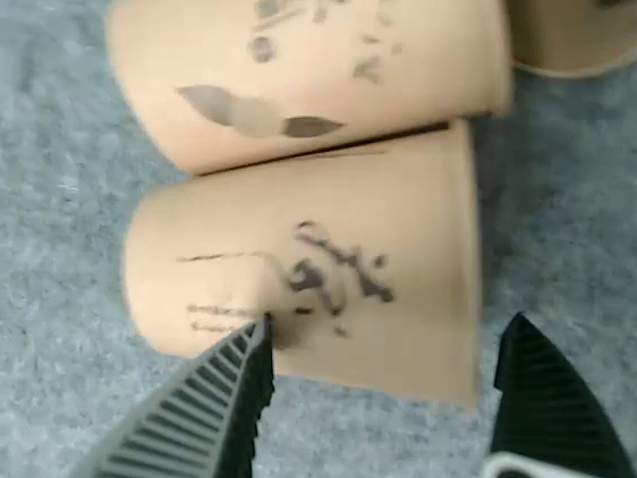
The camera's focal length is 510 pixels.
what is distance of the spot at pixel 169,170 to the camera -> ~0.190 metres
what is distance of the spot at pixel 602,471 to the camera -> ~0.077 metres
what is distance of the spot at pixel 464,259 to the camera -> ~0.119 metres
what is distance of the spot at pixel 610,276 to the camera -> ~0.154 metres
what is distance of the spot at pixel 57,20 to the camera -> ~0.190 metres
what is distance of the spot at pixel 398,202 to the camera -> ~0.125 metres
